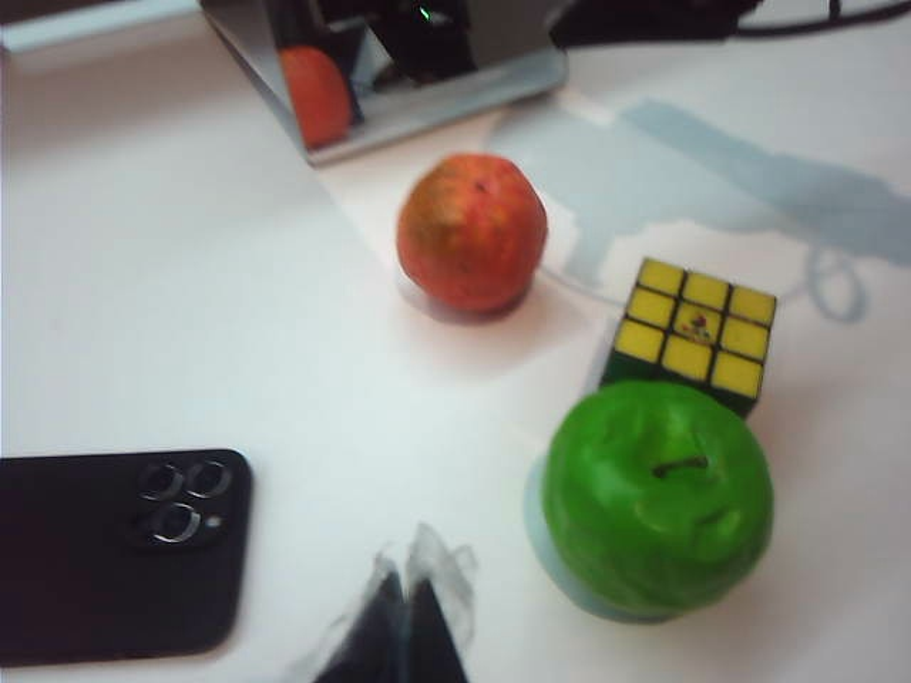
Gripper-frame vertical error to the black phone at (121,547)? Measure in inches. Move 4.4 inches down.
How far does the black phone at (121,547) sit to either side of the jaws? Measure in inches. Estimate: 5.0 inches to the left.
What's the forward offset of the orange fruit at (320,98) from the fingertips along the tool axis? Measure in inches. Approximately 13.2 inches.
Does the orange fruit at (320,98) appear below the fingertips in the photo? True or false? False.
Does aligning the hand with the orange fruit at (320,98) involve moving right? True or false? false
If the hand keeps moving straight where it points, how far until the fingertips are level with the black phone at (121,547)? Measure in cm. 11.6 centimetres.
